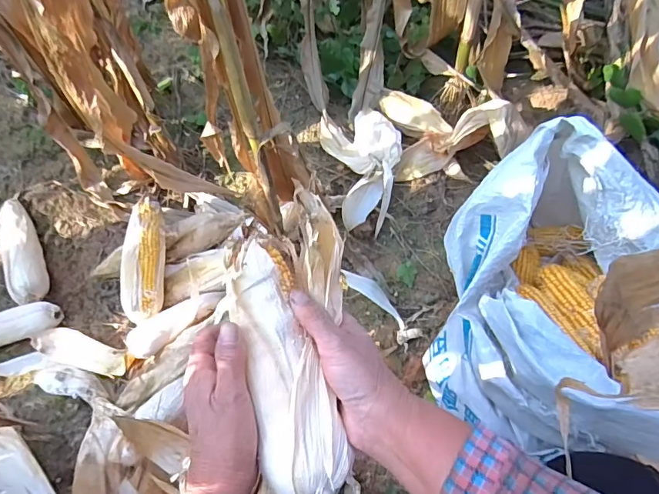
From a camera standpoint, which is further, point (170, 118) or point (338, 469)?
point (170, 118)

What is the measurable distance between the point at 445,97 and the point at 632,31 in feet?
1.254

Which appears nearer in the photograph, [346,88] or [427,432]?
[427,432]

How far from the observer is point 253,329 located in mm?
327

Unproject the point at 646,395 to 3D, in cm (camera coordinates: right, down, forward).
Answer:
(17.2, 8.0, 23.6)

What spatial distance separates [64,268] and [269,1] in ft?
3.003

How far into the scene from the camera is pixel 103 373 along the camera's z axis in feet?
2.579

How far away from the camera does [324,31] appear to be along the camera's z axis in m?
1.237

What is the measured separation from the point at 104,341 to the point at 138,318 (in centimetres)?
13.3

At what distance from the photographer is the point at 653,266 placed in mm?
391

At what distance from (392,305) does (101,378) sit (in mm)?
538

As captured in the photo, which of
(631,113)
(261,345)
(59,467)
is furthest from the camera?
(631,113)

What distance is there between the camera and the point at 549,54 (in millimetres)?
1031

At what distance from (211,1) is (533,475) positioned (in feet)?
1.554

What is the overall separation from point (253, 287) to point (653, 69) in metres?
0.933

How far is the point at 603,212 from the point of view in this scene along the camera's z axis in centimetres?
61.4

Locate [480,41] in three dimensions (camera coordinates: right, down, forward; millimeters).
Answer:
(347, -473, 1008)

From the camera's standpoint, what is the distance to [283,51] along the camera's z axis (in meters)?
1.213

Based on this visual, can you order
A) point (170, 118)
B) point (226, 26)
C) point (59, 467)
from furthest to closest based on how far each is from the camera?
point (170, 118) > point (59, 467) > point (226, 26)

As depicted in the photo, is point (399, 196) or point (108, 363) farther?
point (399, 196)

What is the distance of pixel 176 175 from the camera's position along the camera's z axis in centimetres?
74.1

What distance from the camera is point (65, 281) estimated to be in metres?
0.892

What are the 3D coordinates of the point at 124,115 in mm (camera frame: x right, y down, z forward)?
(-354, -226, 762)
